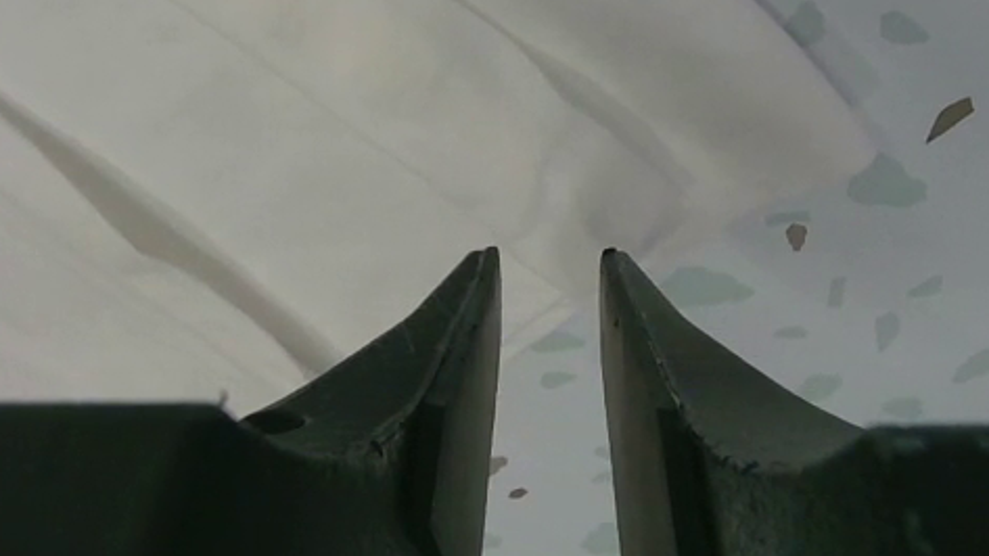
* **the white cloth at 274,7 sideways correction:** 5.7 cm to the left
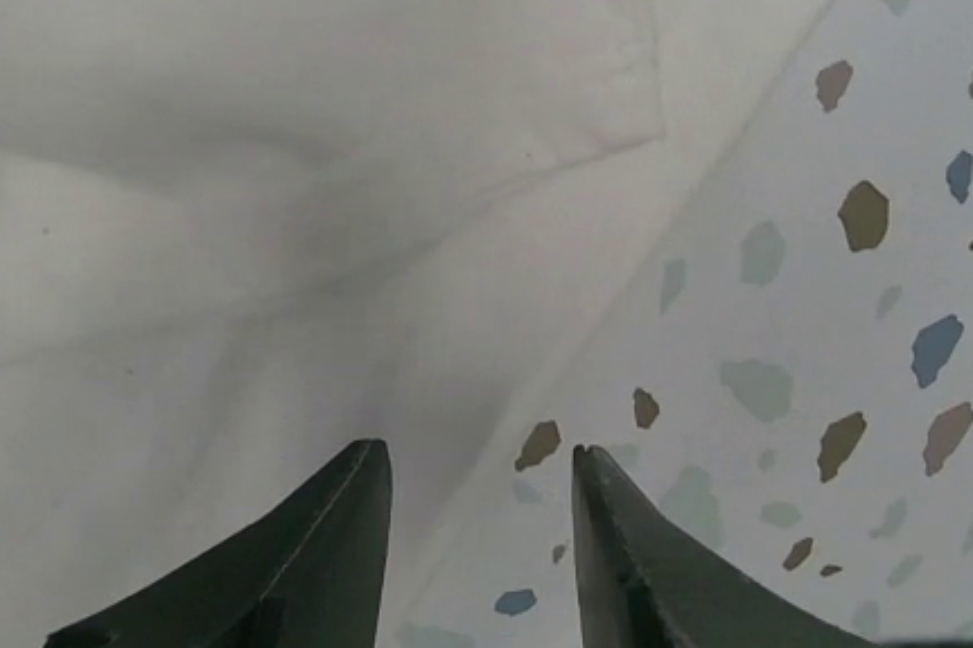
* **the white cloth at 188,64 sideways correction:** 4.9 cm to the left
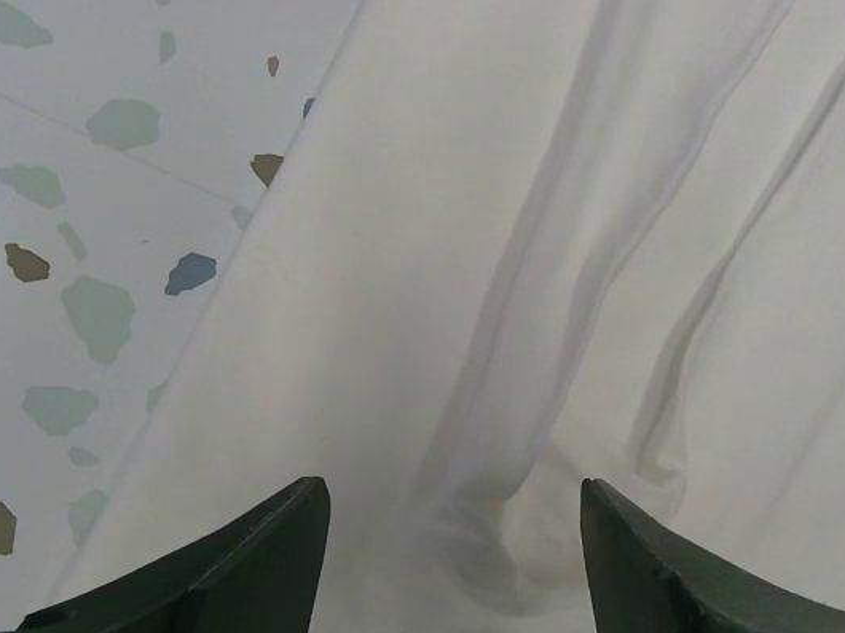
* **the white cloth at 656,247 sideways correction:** 6.0 cm to the right
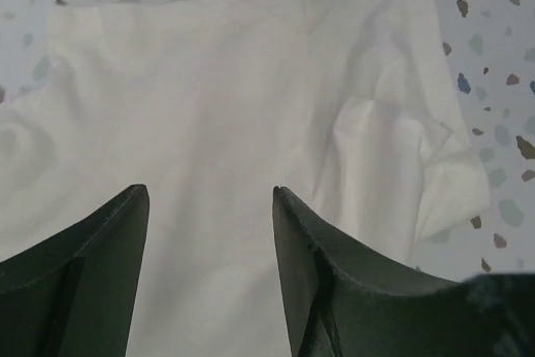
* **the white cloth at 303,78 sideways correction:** 6.1 cm to the right
